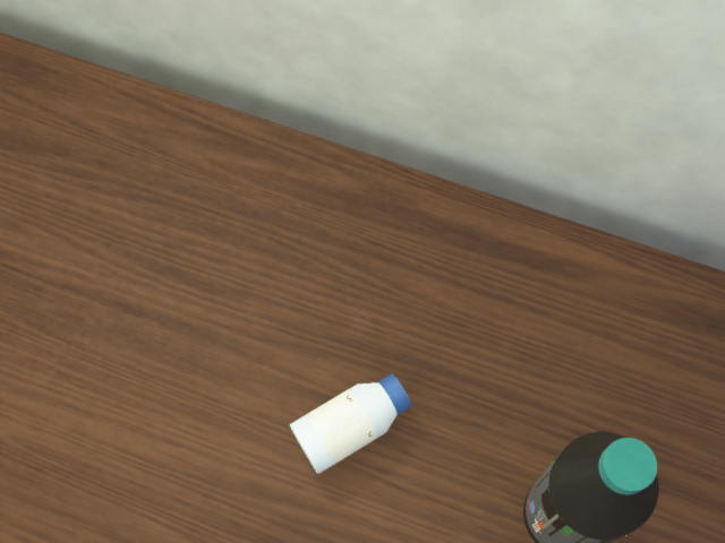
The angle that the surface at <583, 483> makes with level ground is 65 degrees.
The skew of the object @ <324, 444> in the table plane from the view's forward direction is 62 degrees.
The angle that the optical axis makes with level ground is 68 degrees.
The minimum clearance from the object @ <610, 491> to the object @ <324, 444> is 109mm.
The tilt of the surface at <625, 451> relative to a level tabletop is 0 degrees.
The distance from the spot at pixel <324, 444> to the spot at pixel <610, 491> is 234mm.
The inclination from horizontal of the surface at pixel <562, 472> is 65 degrees.
